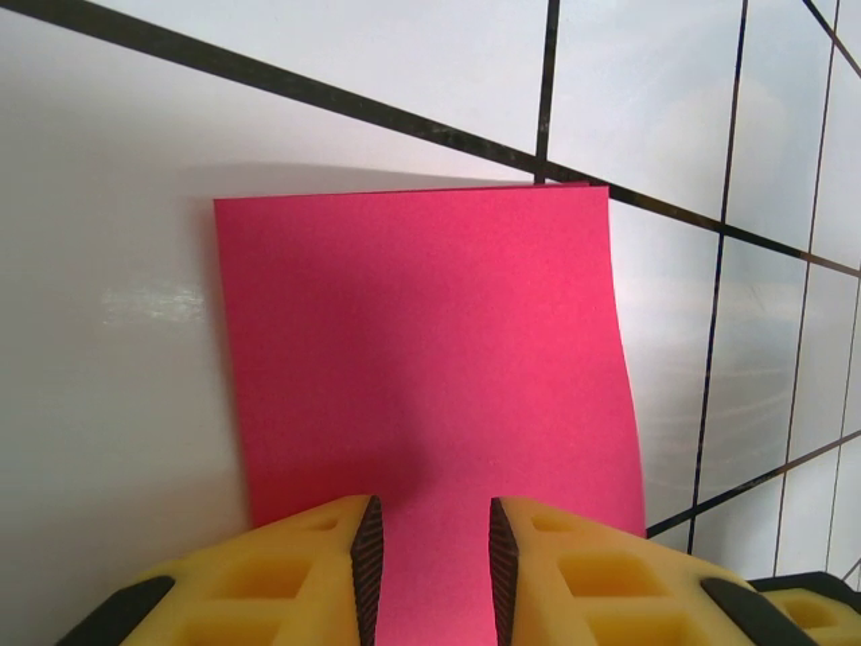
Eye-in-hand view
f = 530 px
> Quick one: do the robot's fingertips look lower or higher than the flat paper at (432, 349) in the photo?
Lower.
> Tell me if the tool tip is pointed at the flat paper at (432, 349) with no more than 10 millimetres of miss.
No.
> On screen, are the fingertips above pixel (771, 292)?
No.
